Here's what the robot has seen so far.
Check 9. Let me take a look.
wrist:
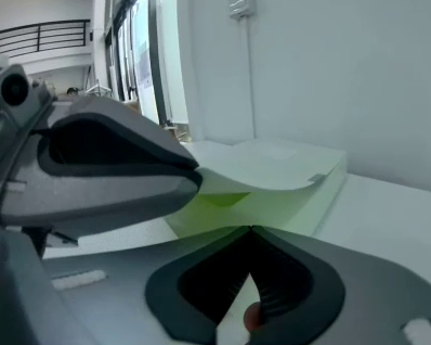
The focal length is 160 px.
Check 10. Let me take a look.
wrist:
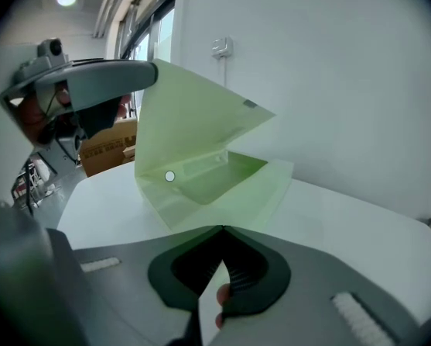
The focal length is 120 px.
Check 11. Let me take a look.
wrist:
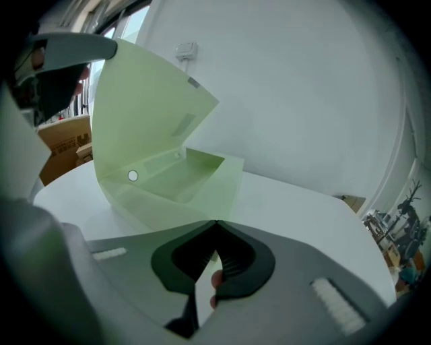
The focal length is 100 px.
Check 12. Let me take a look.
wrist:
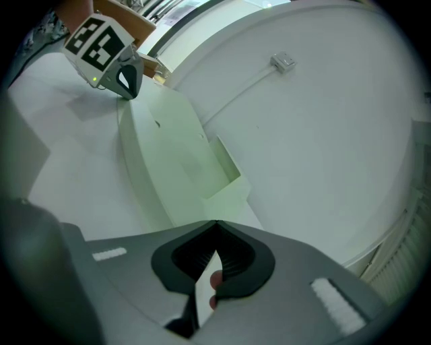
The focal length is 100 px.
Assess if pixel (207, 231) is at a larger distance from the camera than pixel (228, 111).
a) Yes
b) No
b) No

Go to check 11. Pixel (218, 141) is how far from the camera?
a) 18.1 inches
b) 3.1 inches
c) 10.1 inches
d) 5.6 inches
a) 18.1 inches

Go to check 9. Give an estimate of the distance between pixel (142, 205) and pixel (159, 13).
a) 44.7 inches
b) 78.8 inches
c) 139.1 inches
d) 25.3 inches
b) 78.8 inches

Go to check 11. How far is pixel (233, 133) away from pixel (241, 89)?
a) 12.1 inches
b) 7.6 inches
b) 7.6 inches

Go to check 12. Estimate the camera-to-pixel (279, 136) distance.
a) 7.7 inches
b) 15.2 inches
b) 15.2 inches

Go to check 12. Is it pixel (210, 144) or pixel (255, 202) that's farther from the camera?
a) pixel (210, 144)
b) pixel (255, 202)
b) pixel (255, 202)

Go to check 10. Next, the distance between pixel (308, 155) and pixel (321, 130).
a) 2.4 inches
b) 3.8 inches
b) 3.8 inches

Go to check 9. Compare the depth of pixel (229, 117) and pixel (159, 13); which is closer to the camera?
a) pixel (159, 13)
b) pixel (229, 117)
b) pixel (229, 117)

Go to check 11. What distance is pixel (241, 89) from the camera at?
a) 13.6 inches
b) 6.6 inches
a) 13.6 inches

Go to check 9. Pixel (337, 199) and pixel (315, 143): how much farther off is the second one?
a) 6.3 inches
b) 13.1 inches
a) 6.3 inches

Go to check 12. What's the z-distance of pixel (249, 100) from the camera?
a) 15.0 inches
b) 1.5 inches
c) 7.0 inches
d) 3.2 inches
a) 15.0 inches

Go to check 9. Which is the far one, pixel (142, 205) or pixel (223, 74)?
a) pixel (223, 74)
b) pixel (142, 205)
a) pixel (223, 74)

